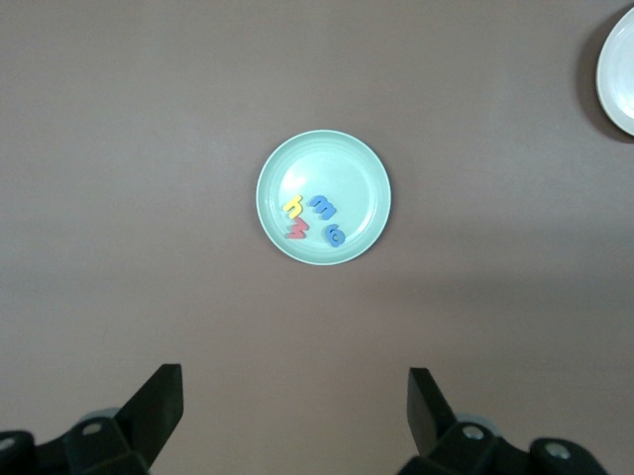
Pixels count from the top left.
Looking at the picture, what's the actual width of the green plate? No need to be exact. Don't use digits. One hundred ninety-eight millimetres
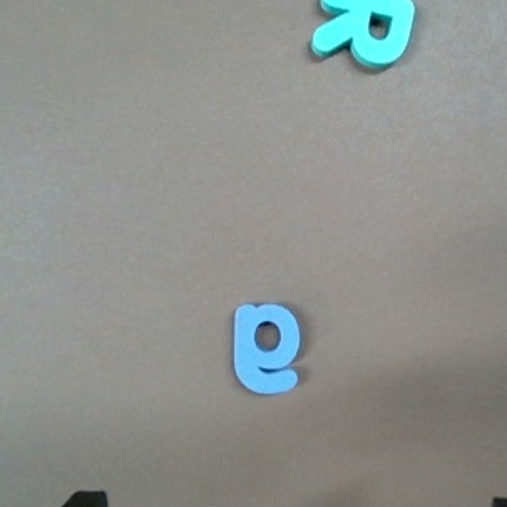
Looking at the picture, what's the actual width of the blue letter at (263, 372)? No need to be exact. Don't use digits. Twenty-four millimetres
